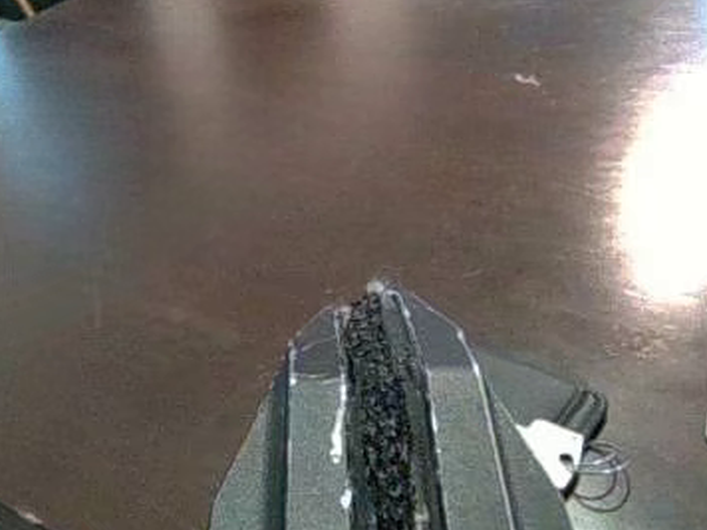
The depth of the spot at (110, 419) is 32.7 cm.
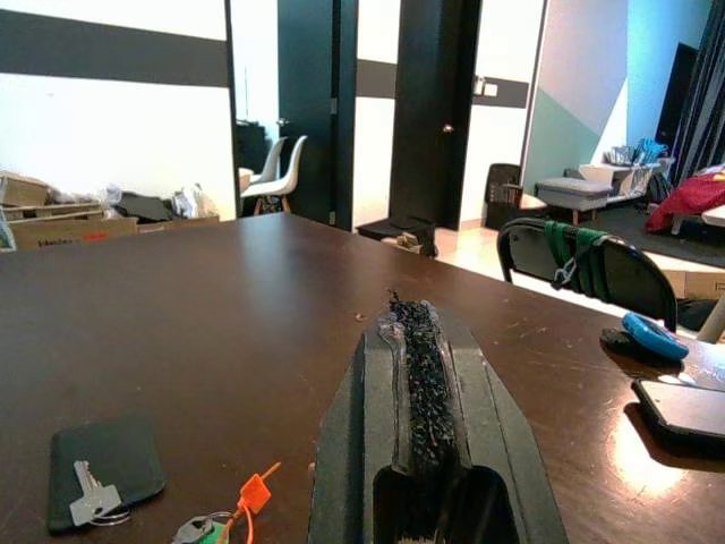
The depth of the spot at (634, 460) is 33.4 cm.
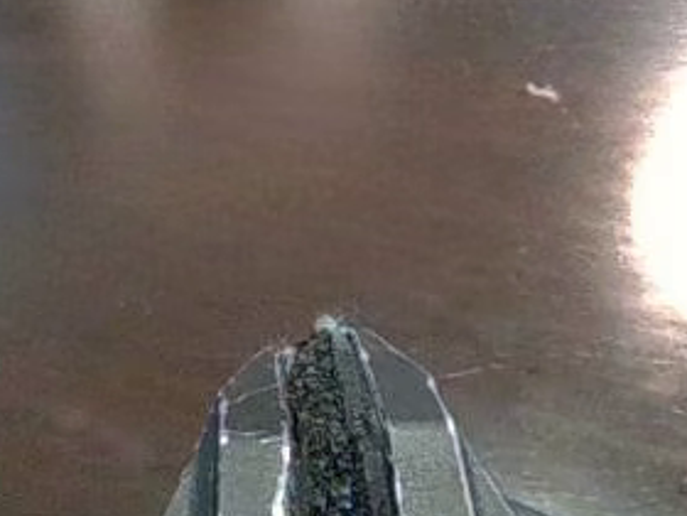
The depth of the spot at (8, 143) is 52.6 cm.
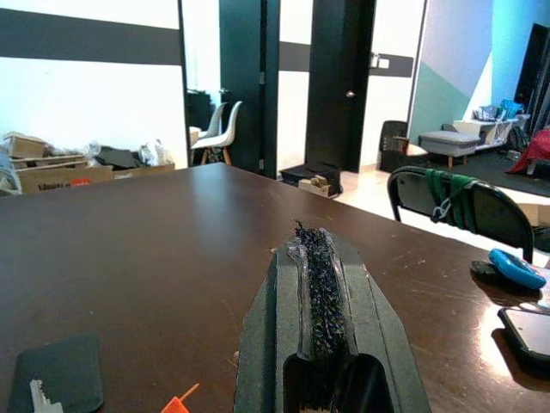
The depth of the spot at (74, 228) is 60.2 cm.
